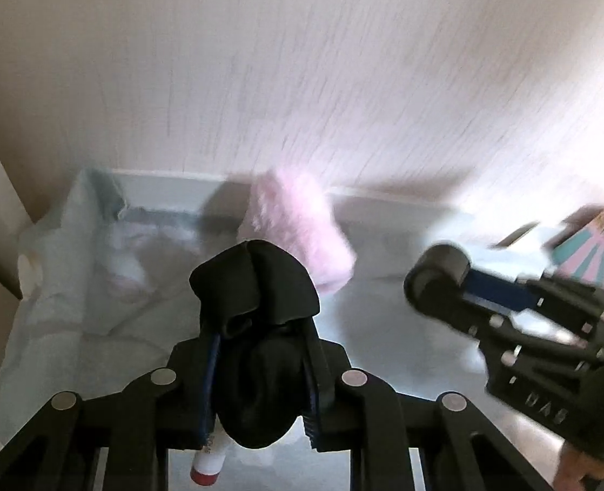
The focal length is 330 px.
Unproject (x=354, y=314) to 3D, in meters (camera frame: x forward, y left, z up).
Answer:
(0.221, -0.036, -0.046)

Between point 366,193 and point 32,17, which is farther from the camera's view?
point 366,193

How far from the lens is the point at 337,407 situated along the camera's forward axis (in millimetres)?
73

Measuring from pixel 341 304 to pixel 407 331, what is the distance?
55 mm

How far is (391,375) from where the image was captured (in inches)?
8.11

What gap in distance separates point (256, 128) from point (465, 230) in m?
0.23

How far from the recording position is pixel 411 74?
167mm

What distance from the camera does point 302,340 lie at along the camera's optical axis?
0.330 feet

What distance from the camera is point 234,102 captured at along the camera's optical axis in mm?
173

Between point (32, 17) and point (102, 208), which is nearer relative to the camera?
point (32, 17)

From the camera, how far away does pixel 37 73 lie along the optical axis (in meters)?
0.12

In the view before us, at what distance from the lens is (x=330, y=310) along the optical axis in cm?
21.6

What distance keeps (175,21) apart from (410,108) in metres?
0.14

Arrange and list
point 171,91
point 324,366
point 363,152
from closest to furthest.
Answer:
point 324,366 → point 171,91 → point 363,152

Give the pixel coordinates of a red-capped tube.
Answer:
(206, 463)

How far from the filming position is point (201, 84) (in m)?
0.16

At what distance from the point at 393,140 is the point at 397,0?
9.8 cm

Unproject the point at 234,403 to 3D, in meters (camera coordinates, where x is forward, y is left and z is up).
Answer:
(0.088, 0.019, -0.046)
